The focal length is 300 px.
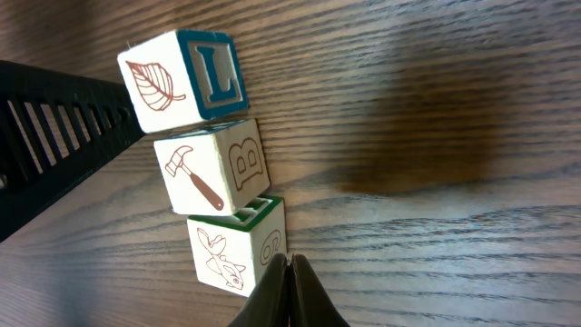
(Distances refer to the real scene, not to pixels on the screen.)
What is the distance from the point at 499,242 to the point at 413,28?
76 mm

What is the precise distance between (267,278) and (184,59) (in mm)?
70

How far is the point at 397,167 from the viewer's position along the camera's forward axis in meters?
0.105

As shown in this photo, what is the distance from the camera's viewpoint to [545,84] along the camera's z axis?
0.081m

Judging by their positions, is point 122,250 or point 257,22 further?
point 122,250

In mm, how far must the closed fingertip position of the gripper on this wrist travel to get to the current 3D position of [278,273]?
19

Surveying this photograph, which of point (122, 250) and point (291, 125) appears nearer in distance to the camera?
point (291, 125)

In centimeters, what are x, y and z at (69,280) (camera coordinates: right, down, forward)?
(-19.0, 10.2, 25.3)

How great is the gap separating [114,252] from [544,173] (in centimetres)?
23.9

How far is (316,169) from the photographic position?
0.119m

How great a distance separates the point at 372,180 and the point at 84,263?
23.9 centimetres

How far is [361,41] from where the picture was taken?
97 millimetres

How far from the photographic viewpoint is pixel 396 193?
0.108 meters

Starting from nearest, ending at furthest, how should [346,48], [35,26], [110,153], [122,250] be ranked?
1. [346,48]
2. [110,153]
3. [35,26]
4. [122,250]

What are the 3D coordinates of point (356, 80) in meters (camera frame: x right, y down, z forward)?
(0.024, -0.028, 0.101)

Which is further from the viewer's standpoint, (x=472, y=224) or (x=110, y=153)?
(x=110, y=153)

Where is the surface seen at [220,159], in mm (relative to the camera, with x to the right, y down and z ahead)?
(-23, -1, 101)

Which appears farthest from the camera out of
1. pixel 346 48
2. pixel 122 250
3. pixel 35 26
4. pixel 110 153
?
pixel 122 250

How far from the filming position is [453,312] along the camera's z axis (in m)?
0.113

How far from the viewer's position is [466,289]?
0.353ft

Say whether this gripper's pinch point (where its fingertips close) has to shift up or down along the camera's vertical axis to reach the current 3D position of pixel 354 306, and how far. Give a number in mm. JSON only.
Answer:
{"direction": "down", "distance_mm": 30}

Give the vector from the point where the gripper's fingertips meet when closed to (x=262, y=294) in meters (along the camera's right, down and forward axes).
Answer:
(-0.005, -0.005, -0.029)

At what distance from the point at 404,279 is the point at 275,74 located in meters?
0.095

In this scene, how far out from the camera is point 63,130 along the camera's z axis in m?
0.114

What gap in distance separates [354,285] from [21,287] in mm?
366

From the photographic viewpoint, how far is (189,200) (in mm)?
112

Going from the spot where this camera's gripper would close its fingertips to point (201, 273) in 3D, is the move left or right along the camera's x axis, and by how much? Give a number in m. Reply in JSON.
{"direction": "left", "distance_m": 0.038}
